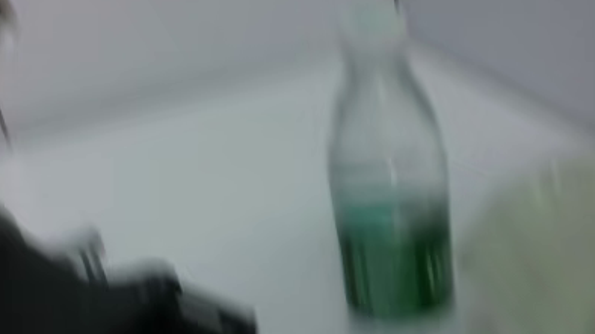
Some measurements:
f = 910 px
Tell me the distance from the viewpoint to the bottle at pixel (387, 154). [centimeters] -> Approximately 42.3 cm.
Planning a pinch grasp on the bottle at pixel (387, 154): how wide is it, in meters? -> Around 0.056 m across.
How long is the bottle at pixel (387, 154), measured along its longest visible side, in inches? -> Roughly 6.1 in.
